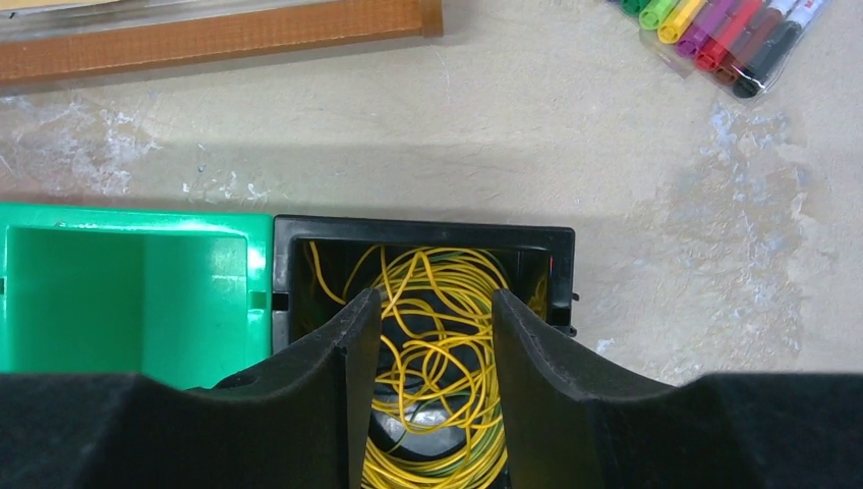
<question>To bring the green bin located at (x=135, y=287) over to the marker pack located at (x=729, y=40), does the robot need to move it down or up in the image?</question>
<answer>Up.</answer>
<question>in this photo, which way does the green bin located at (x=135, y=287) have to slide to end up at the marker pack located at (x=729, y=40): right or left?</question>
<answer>Right.</answer>
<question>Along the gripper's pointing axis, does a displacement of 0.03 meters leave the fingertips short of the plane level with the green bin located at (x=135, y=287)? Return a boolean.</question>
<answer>True</answer>
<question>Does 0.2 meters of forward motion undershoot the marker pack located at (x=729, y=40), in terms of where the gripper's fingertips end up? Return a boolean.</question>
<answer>False</answer>
